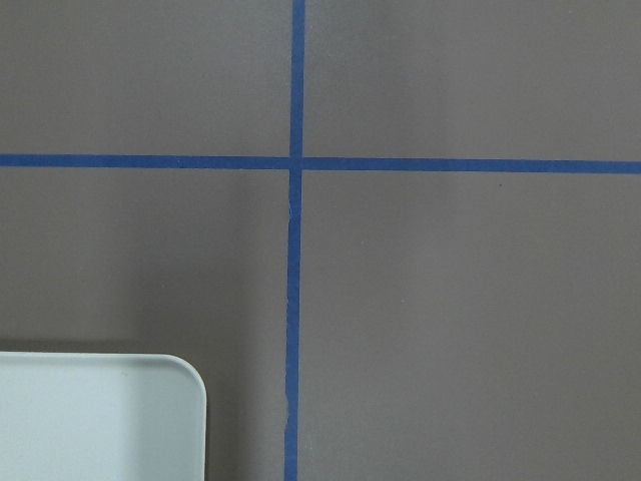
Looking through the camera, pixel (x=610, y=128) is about 37.4 cm away.
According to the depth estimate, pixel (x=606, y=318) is 36.7 cm from the camera.
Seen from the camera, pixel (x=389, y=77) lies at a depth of 37.3 cm.
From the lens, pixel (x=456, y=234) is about 36.8 cm away.
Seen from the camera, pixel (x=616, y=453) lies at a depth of 36.2 cm.
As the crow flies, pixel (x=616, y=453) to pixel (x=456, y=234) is 21.3 cm.
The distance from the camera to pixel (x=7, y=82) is 36.9 cm.
